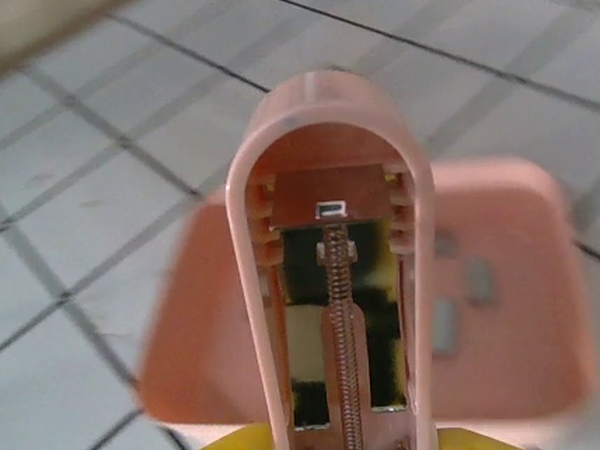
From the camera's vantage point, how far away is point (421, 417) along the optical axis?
71mm

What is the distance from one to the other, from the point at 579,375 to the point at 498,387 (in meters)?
0.045

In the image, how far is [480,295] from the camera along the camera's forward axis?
257 millimetres

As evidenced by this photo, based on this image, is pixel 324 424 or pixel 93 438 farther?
pixel 93 438

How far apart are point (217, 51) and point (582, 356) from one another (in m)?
0.396

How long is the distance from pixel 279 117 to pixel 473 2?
439 millimetres

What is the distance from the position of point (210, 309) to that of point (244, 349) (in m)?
0.029

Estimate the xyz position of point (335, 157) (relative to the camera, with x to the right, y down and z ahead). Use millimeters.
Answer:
(4, -8, 68)

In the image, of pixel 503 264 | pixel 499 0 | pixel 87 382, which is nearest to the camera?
pixel 503 264

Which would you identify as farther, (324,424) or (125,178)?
(125,178)

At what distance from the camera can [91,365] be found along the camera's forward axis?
0.299 metres

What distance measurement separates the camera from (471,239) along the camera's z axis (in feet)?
0.930

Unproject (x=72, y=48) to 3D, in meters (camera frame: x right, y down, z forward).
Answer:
(-0.219, -0.170, 0.564)

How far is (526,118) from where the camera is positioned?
337mm

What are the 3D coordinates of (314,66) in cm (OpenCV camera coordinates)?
(1.2, -12.2, 43.5)

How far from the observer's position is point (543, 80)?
1.170ft

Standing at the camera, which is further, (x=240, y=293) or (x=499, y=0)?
(x=499, y=0)

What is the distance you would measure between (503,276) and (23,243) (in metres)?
0.308

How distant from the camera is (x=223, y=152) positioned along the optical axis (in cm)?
39.3

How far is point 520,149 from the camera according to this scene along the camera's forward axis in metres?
0.321

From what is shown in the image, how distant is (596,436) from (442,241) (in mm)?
118

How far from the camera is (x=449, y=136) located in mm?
345

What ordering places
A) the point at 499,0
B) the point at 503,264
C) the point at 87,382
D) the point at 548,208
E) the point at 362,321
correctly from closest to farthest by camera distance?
the point at 362,321 < the point at 548,208 < the point at 503,264 < the point at 87,382 < the point at 499,0
